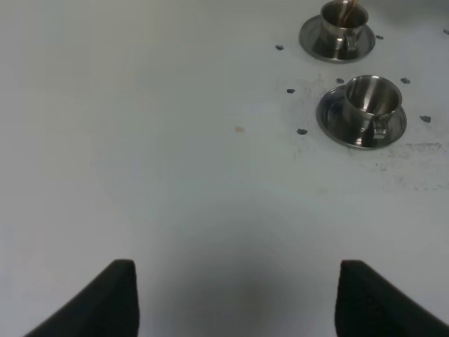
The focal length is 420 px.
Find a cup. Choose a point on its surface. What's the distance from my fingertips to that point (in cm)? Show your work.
Where the fingertips would meet: pixel (240, 274), depth ≈ 12.4 cm
Cup: pixel (373, 98), depth ≈ 46.1 cm
Forward = object depth − fingertip depth = 46.1 − 12.4 = 33.7 cm
Right of the fingertips ≈ 15.3 cm
Down from the fingertips ≈ -10.8 cm
Total distance = √(forward² + right² + down²) = √(33.7² + 15.3² + (-10.8)²) = 38.6 cm
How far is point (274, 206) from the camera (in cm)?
41.6
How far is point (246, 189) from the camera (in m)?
0.426
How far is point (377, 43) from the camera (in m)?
0.553
